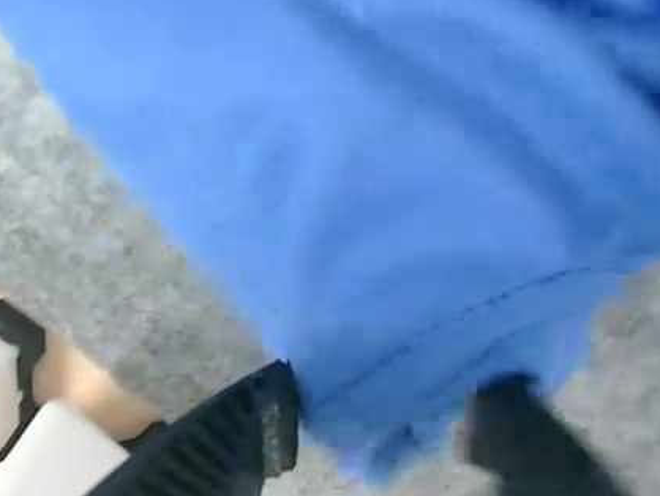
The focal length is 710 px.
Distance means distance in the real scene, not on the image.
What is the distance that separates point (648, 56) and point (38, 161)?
0.127 meters

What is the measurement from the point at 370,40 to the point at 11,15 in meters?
0.073

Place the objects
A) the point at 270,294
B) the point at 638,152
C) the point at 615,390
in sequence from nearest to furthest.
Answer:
the point at 638,152, the point at 270,294, the point at 615,390

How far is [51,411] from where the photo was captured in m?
0.170

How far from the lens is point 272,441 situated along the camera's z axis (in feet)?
0.392

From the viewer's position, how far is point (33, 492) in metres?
0.156

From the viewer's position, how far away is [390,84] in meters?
0.130

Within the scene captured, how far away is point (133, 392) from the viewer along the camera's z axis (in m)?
0.188

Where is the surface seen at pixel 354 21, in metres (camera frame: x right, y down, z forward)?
(0.004, -0.041, 0.129)

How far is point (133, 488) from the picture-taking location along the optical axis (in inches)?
3.71

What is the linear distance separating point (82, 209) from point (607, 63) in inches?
4.54

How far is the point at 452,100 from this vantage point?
0.130 meters

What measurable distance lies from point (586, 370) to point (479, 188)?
0.066 meters

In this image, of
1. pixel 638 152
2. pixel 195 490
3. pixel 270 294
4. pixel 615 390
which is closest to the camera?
pixel 195 490

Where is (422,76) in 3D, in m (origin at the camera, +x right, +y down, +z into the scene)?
(0.017, -0.031, 0.130)

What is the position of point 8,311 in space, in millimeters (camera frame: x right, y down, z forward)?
(-80, 16, 181)

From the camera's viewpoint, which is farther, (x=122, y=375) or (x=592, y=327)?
(x=122, y=375)

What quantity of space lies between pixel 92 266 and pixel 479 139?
0.097m

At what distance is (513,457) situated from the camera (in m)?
0.103

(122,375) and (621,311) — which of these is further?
(122,375)

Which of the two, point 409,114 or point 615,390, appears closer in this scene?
point 409,114

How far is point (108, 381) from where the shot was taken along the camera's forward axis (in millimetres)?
191

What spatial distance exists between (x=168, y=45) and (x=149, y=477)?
8.3 cm
